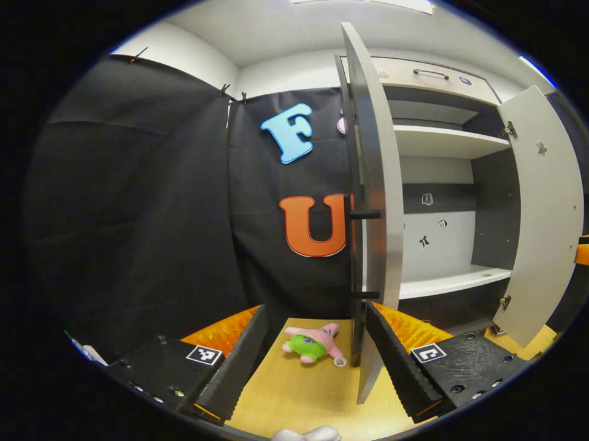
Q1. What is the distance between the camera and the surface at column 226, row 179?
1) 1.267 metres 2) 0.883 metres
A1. 2) 0.883 metres

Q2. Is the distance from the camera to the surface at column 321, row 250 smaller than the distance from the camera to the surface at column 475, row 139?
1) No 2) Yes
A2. 1) No

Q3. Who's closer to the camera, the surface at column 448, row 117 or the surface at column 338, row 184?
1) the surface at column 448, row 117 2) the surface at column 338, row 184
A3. 1) the surface at column 448, row 117

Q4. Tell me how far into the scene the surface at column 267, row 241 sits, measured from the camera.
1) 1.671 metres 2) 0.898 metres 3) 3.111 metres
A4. 2) 0.898 metres

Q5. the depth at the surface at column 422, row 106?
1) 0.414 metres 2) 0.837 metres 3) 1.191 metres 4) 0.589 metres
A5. 1) 0.414 metres

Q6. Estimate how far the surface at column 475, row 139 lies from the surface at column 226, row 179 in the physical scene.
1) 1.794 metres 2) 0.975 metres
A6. 2) 0.975 metres

